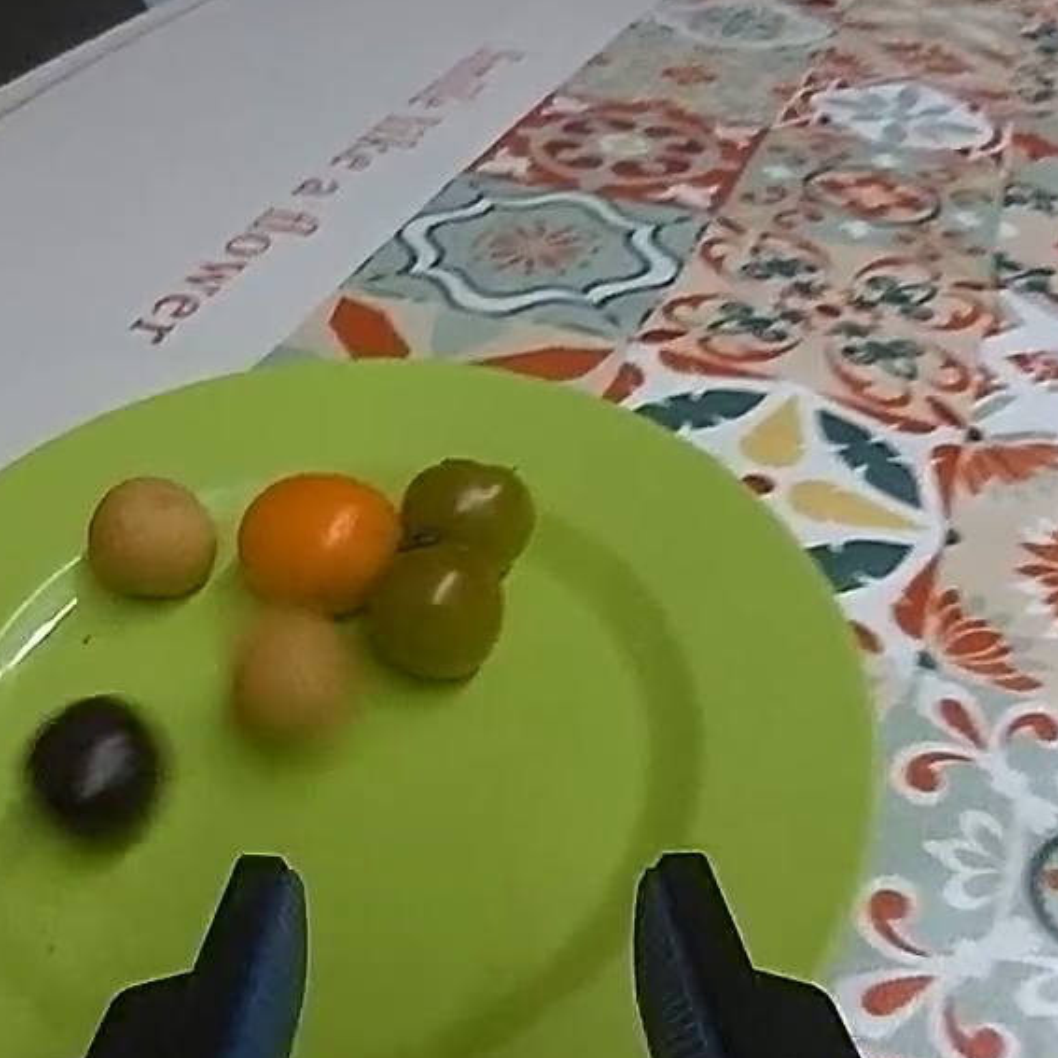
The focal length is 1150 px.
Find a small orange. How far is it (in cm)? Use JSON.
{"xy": [314, 542], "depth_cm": 23.7}
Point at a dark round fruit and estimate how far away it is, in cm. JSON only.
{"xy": [96, 760], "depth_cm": 20.0}
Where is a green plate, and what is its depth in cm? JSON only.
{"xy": [676, 693], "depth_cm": 22.6}
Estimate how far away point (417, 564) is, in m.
0.229
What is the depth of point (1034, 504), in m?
0.275
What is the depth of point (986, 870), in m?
0.203
